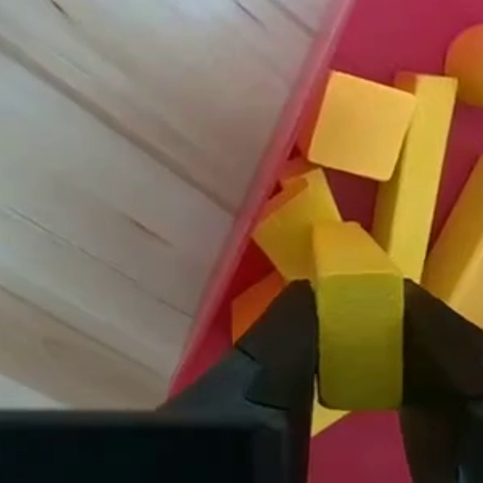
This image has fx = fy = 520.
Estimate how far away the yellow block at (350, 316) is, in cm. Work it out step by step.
Real span ≈ 1.5 cm
Opposite edges: (318, 316), (403, 316)
Span in pixels = 403 − 318 = 85 px
Distance from the camera = focal length × real span / span in pixels = 520 × 1.5 / 85 = 9.2 cm
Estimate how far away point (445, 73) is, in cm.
19.7
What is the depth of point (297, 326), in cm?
8.3
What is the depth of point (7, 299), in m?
0.203
